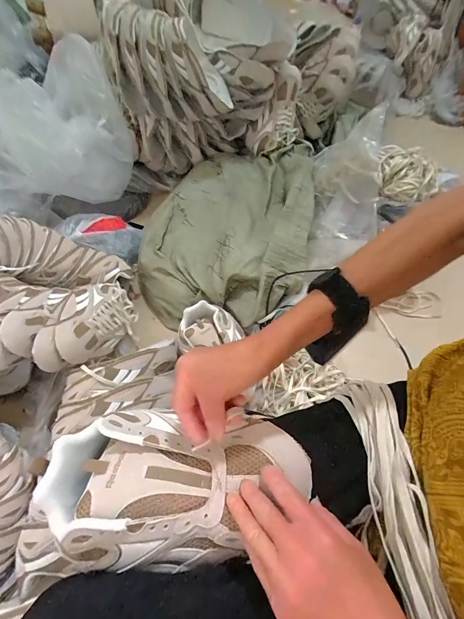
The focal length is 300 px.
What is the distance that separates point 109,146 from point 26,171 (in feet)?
0.75

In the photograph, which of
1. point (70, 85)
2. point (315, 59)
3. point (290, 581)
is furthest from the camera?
point (315, 59)

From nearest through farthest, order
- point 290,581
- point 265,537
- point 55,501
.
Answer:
point 290,581 → point 265,537 → point 55,501

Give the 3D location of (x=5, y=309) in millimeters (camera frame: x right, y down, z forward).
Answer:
(-464, 1, 611)

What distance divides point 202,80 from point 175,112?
4.91 inches

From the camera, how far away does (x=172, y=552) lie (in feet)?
0.84

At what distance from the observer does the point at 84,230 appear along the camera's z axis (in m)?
0.88

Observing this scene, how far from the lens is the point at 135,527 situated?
0.24 m

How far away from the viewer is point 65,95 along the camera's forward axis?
88.6 cm

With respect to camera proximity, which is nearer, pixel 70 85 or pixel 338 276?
pixel 338 276

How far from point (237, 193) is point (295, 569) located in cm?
85.6

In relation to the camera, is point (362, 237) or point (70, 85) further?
point (70, 85)

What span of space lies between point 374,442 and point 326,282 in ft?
0.54

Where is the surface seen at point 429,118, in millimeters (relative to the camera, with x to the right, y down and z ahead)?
(834, -803, 1256)

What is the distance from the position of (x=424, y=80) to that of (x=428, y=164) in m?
1.05

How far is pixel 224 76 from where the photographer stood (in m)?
0.83

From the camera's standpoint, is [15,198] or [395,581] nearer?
[395,581]

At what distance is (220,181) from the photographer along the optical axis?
91.4cm

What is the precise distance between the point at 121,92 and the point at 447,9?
1.88 m

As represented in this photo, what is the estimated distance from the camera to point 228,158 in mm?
987

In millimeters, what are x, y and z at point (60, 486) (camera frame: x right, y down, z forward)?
(-165, 170, 287)

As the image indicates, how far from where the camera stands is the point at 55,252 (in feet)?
2.46

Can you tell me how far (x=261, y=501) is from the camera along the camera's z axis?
24.2 cm
